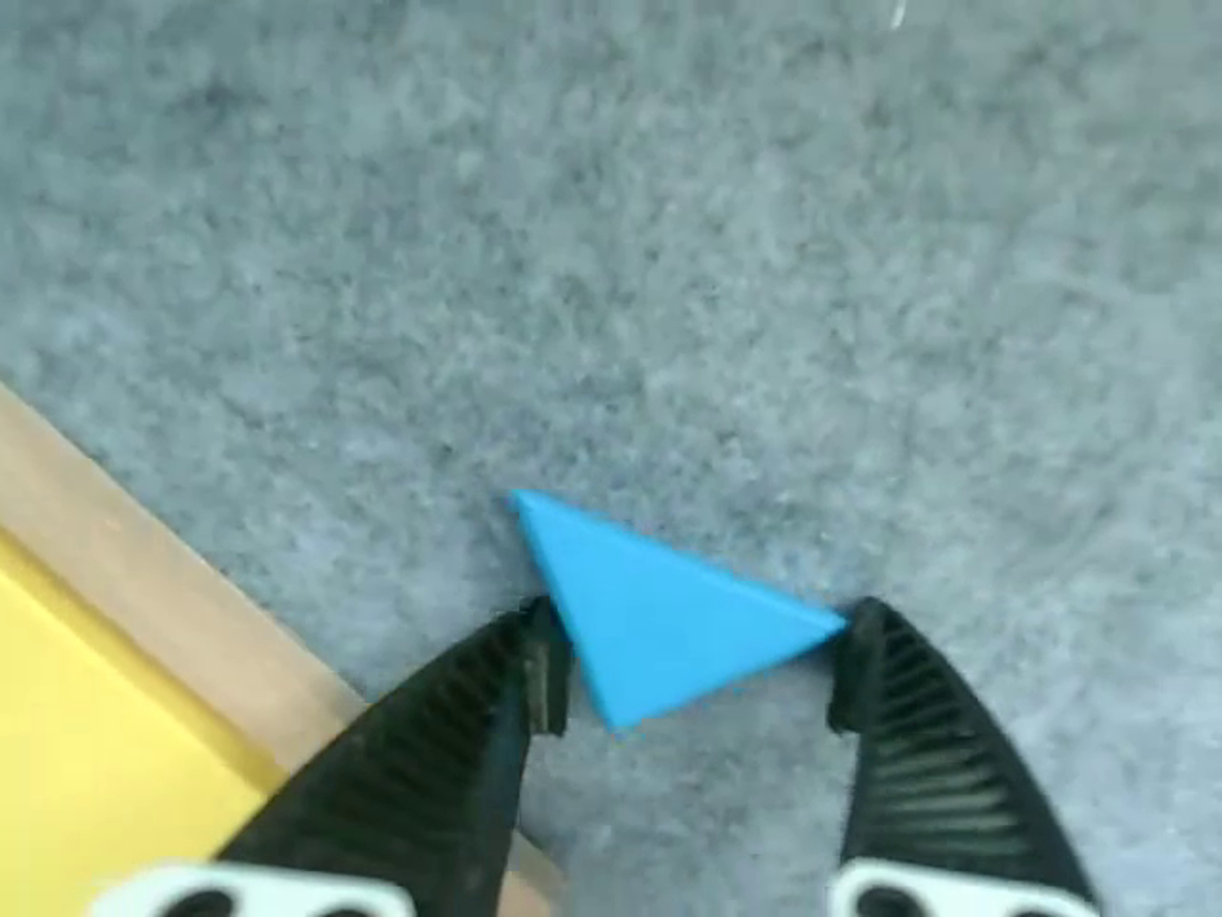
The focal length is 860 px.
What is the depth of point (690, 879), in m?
0.128
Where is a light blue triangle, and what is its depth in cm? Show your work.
Pixel: (663, 629)
Endpoints: (611, 727), (681, 554)
Apparent size = √((681 − 611)² + (727 − 554)²) = 187 px
True size ≈ 2.4 cm
Distance = focal length × true size / apparent size = 860 × 2.4 / 187 = 11.0 cm
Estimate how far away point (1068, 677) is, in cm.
12.3
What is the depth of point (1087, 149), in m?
0.110
